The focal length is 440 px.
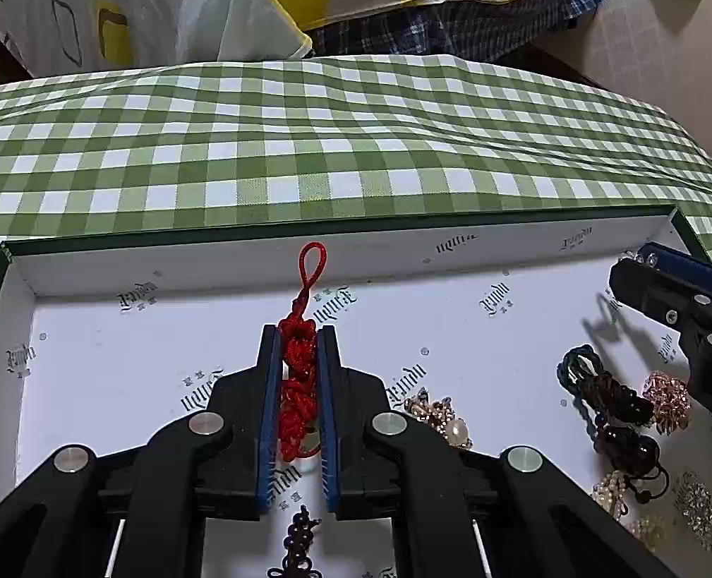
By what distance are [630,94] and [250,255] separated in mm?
1678

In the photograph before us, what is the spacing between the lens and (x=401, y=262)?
17.5 cm

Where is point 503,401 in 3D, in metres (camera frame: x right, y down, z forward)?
(0.058, 0.045, 0.161)

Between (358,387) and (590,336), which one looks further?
(590,336)

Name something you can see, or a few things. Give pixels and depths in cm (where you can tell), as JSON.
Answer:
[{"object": "red knotted cord charm", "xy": [300, 341]}, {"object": "white-lined box", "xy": [157, 262], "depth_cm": 14.4}]

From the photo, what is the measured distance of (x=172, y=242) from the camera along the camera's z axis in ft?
0.456

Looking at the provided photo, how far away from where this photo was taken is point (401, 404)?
0.154 metres

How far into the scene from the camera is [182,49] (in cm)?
31.7

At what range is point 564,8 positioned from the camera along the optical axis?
941 mm

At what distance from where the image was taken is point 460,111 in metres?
0.301

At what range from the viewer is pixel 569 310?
19.0 cm

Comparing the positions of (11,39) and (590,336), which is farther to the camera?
(11,39)

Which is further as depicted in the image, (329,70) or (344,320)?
(329,70)

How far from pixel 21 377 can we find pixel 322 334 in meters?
0.117

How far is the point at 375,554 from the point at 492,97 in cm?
32.8

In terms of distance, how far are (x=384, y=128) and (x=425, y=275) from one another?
0.107m

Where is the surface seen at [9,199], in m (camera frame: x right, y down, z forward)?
(-0.176, -0.041, 0.167)

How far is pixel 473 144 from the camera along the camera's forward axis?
247 millimetres
